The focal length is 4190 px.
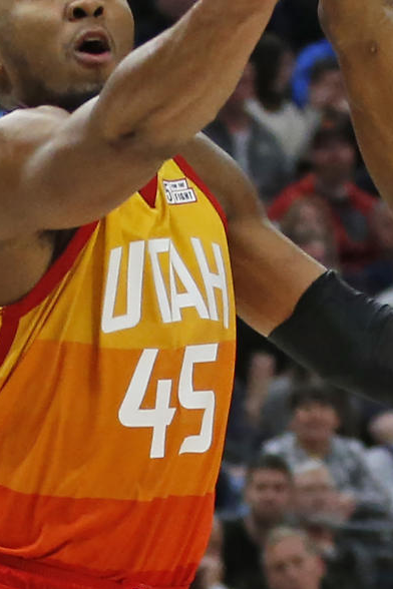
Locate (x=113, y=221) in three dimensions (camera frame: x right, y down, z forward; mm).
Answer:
(-152, -133, 7693)

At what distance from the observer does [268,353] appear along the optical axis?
738 inches

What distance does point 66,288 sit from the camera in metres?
7.51

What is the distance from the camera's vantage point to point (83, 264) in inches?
297

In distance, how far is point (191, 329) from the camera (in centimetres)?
762

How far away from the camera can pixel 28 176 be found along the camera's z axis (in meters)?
7.01

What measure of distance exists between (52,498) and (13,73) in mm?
997

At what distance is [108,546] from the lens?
7.47 meters

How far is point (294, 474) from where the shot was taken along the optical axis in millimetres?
17122

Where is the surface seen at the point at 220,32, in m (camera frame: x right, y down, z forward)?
(0.04, -0.40, 6.40)

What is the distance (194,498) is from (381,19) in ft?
4.84

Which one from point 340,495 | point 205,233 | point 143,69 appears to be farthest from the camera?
point 340,495

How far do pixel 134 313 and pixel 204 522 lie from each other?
1.63ft

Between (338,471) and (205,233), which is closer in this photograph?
(205,233)

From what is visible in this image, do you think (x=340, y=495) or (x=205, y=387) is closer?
(x=205, y=387)

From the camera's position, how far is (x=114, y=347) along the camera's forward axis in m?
7.47

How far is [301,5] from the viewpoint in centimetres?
2272

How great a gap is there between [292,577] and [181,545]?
8.37 metres

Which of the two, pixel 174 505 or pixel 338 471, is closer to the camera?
pixel 174 505

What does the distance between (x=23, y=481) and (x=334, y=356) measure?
1.28 metres

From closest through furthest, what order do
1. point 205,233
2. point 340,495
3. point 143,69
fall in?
point 143,69 < point 205,233 < point 340,495

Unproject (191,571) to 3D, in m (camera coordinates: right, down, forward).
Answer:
(-0.01, 0.52, 7.85)

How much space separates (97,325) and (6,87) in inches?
33.6
